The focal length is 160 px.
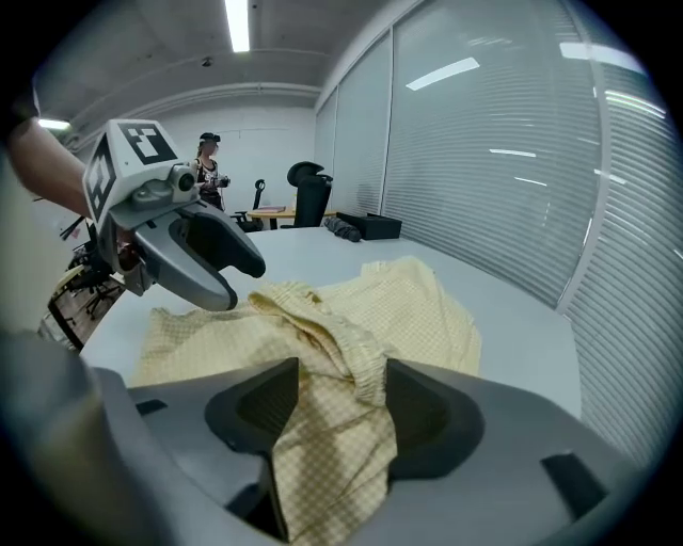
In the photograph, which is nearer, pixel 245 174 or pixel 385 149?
pixel 385 149

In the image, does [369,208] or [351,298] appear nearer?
[351,298]

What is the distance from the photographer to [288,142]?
7.487 ft

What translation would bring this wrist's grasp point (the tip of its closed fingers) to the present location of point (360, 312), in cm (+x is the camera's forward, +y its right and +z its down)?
(11.5, 3.0, -0.3)

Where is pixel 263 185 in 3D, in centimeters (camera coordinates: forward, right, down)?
(219.4, -126.7, -145.8)

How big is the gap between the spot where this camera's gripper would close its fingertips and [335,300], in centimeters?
14.4

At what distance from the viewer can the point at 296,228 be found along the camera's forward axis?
0.735 metres

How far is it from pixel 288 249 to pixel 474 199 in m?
0.716

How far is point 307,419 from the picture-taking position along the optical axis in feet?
0.314

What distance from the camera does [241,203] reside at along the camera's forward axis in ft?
8.183

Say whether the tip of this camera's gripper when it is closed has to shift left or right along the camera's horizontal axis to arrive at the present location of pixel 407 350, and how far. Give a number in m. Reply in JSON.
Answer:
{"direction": "right", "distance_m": 0.078}

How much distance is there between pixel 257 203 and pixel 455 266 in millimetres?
2738

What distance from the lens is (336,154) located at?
1.627m

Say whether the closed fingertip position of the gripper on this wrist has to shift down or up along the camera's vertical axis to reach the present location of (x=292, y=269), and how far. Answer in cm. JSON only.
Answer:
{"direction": "up", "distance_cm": 7.1}

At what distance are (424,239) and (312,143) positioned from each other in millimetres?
2915

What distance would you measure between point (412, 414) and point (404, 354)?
104 mm

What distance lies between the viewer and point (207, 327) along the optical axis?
0.152 m

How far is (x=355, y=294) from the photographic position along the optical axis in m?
0.260

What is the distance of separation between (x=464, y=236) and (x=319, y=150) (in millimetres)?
2585

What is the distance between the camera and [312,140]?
7.786ft

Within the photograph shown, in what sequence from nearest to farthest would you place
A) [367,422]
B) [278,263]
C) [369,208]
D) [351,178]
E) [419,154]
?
[367,422] → [278,263] → [419,154] → [369,208] → [351,178]

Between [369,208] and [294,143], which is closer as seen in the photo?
[369,208]

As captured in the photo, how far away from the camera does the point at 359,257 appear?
0.442m

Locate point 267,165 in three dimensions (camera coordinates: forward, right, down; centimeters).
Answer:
(236.2, -134.0, -196.6)

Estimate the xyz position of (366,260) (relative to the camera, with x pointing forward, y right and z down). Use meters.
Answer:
(0.428, 0.062, -0.044)

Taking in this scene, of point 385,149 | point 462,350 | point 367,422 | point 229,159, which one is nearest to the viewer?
point 367,422

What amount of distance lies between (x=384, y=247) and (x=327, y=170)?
6.555 feet
